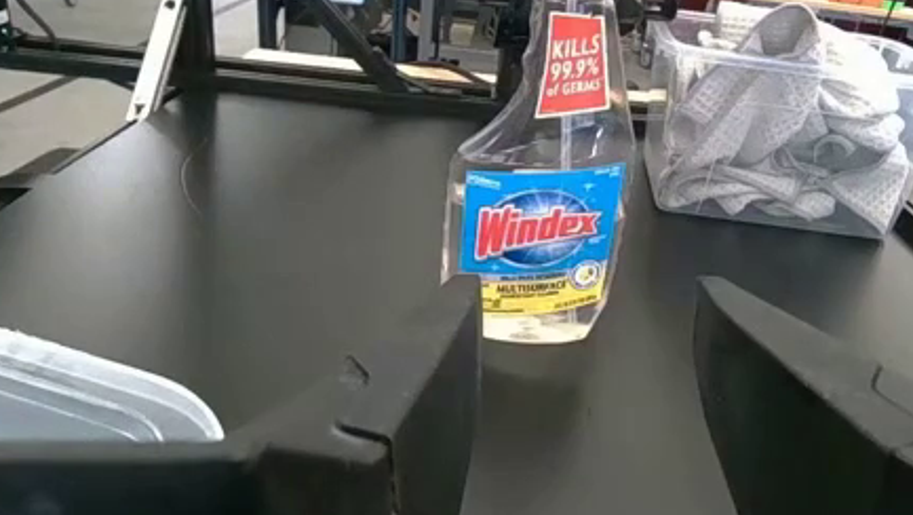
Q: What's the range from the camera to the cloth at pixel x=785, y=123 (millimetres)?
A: 556
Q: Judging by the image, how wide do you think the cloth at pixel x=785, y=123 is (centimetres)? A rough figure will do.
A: 19
